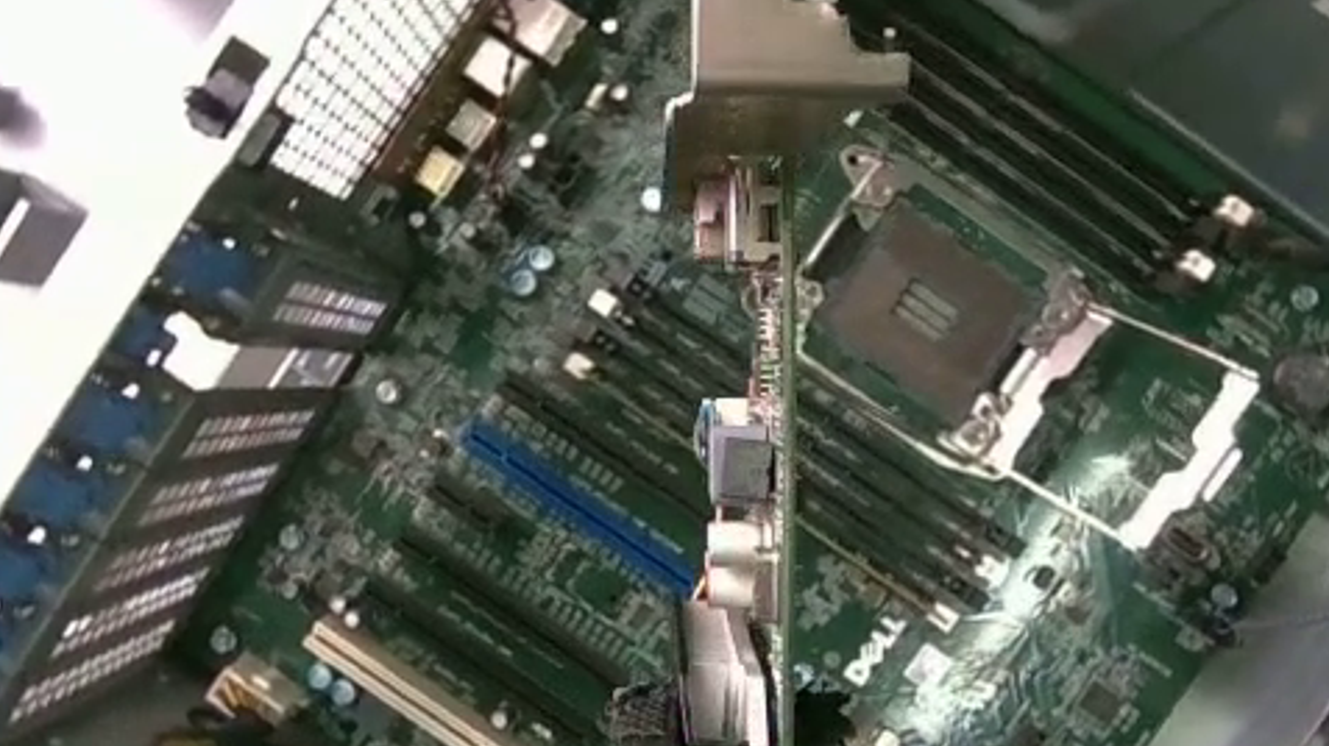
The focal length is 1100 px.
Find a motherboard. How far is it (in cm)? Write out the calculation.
Position in the image: (1076, 424)
Edge pixels: (378, 193), (1162, 719)
Size in pixels = √((1162 - 378)² + (719 - 193)²) = 944 px
Real size ≈ 30.4 cm
Depth = focal length × real size / size in pixels = 1100 × 30.4 / 944 = 35.4 cm
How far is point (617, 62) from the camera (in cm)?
35.7
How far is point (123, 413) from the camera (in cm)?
24.6
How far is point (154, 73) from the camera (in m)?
0.38
